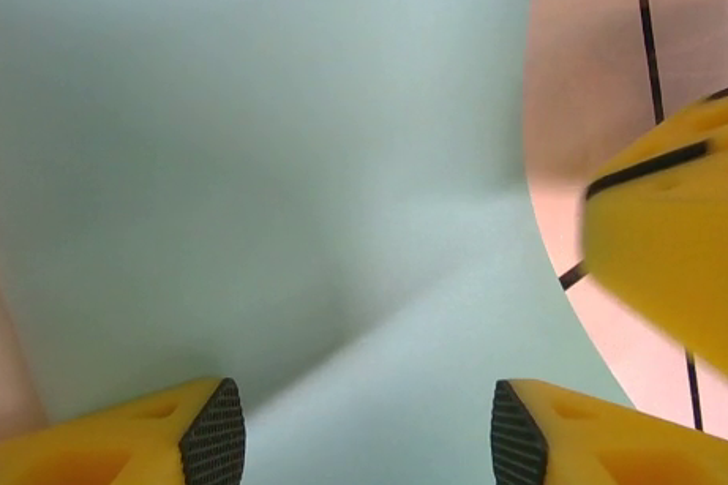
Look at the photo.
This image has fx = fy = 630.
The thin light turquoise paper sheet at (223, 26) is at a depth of 8.9 centimeters.
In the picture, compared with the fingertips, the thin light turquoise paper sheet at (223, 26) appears higher.
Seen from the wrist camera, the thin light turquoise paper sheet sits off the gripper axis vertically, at 5.2 centimeters up.
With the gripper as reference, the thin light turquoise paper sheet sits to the left.
